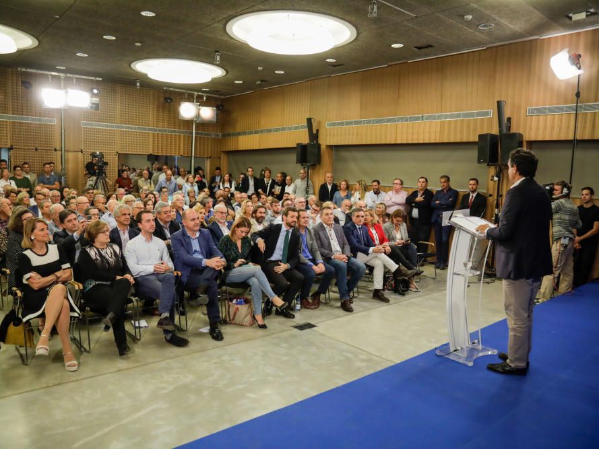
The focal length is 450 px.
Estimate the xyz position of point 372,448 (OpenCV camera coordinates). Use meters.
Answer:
(0.44, 1.34, 2.68)

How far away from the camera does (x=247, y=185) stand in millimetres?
12593

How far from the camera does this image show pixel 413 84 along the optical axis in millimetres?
9702

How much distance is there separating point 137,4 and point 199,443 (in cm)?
646

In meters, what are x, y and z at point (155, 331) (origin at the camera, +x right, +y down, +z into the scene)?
(-1.54, 1.15, 4.82)

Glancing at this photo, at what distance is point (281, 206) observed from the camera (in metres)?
8.47

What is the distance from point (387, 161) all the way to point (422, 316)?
559 cm

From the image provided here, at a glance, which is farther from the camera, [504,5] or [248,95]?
[248,95]

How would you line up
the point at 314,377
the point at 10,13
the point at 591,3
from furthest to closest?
the point at 10,13 > the point at 591,3 > the point at 314,377

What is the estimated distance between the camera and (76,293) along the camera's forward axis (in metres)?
4.49

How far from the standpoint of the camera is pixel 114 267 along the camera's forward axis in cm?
438

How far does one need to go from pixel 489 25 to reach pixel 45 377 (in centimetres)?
769

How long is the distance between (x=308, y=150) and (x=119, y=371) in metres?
8.57

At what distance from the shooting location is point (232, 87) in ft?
43.8

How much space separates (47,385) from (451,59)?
8.79m

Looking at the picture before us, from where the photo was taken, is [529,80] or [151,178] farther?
[151,178]

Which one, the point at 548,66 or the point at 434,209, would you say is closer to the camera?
the point at 548,66

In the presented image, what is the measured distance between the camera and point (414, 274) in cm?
668

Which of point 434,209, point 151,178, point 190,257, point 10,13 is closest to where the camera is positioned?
point 190,257

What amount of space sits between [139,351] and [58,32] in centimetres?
702

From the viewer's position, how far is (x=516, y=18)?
686cm

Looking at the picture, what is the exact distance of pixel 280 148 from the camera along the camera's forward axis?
44.1ft

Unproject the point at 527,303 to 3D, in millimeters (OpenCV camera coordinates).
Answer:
(1817, 627, 3551)
